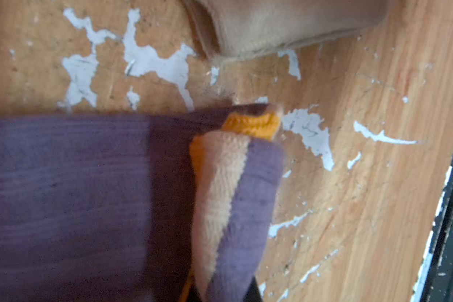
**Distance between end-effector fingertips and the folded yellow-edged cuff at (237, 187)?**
4.9 centimeters

